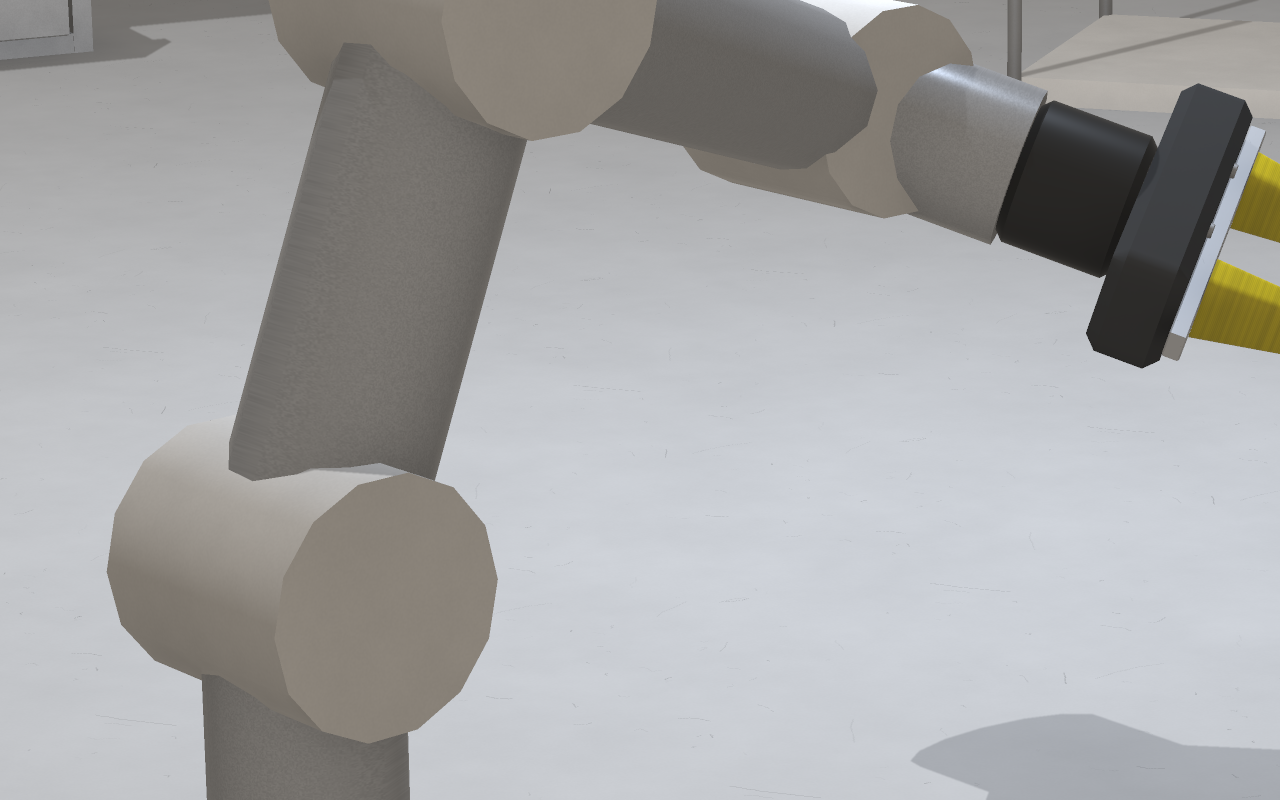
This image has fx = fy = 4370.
greater camera distance (the spot at (585, 672), the spot at (297, 708)): the spot at (585, 672)
the spot at (685, 299) vs the spot at (227, 759) farther: the spot at (685, 299)
depth at the spot at (37, 745): 60 inches
the spot at (297, 708) / the spot at (585, 672) distance: 19 inches
depth of the spot at (456, 309): 44 inches
the spot at (210, 797) z-depth: 45 inches
Euclidean the spot at (210, 797)–the spot at (37, 745): 15 inches
the spot at (685, 299) to the spot at (227, 759) straight line: 40 inches
